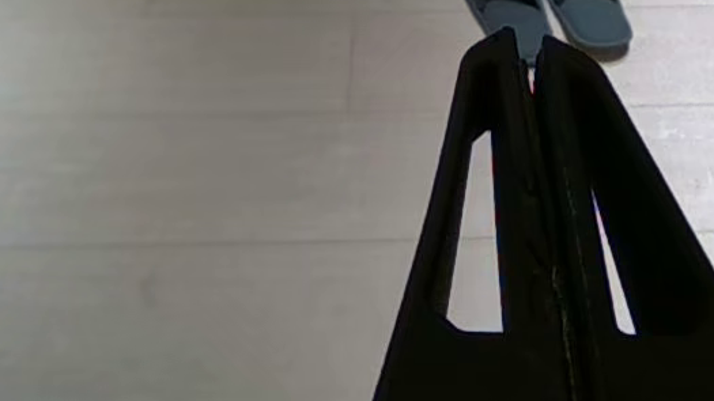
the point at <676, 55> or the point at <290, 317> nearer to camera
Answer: the point at <290, 317>
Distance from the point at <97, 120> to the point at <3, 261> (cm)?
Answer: 21.0 cm
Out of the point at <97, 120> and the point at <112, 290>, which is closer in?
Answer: the point at <112, 290>
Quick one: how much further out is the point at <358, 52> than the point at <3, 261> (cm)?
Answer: 18.0 cm
